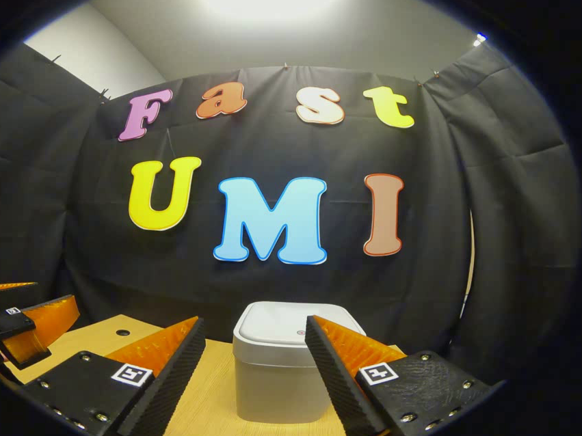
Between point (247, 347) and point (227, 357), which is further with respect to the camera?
point (227, 357)

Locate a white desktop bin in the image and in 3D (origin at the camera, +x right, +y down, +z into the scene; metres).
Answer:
(279, 364), at (-0.005, 0.206, 0.213)

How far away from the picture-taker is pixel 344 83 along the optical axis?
2.500 feet

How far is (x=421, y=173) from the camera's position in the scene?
2.248ft

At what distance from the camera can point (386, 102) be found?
2.388 ft

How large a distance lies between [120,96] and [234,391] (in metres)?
1.680

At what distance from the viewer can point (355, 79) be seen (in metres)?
0.768

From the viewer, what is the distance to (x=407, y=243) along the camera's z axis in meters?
0.673

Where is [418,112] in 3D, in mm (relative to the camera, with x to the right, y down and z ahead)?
(579, -519, 723)

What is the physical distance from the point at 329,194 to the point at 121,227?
0.767 m

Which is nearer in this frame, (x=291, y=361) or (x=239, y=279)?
(x=291, y=361)

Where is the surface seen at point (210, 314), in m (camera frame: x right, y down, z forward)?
(-0.257, 0.369, 0.624)

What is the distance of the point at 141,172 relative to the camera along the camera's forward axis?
26.18 inches

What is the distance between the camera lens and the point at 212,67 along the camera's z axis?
3.651 ft

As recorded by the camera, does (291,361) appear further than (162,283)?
No

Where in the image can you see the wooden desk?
[219, 426]

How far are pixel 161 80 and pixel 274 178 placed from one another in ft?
4.731

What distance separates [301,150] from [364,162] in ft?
0.710

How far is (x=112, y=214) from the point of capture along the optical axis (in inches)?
25.19
